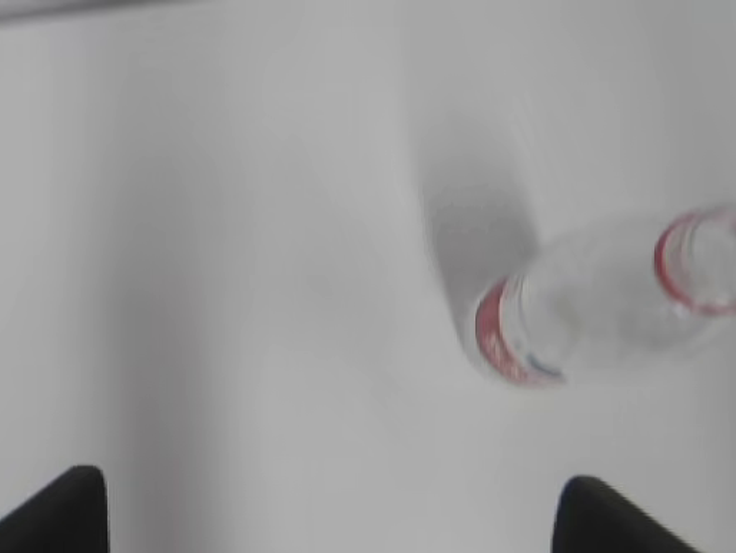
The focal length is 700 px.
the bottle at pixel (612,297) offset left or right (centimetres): right: 10.0
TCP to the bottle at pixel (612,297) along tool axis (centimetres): 14.0
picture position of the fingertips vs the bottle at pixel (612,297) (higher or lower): lower
